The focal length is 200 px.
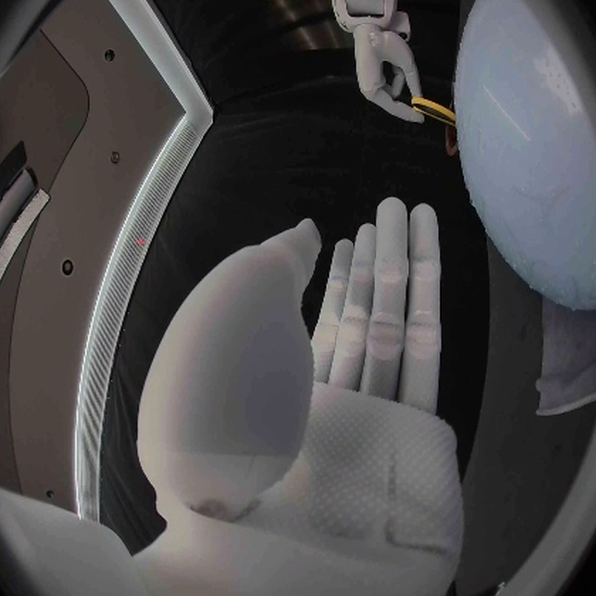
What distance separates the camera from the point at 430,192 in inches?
25.22

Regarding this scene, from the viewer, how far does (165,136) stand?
0.942 metres

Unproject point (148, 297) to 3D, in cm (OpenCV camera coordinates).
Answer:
(-92.2, 0.6, 96.9)

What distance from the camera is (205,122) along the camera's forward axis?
1.088 meters

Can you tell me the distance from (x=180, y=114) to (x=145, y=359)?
1.325 metres

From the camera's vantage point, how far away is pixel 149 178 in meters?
0.977

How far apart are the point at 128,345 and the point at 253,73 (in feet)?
5.323

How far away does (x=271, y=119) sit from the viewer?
988 mm

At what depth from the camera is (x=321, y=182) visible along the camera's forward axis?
30.83 inches

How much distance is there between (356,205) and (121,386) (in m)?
1.625

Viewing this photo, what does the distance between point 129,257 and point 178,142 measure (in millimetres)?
750

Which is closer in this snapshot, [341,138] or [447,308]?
[447,308]

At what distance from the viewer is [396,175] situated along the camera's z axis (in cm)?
69.5

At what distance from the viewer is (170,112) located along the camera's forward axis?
0.878 metres

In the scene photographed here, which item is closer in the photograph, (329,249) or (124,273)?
(329,249)

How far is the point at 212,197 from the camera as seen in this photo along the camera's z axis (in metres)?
0.974

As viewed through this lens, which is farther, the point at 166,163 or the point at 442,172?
the point at 166,163

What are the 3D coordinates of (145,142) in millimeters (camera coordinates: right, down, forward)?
(-982, -803, 836)

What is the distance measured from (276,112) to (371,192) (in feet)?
2.591

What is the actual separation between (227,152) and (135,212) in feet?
2.360

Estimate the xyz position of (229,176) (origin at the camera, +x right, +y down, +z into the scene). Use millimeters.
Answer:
(-392, -558, 973)
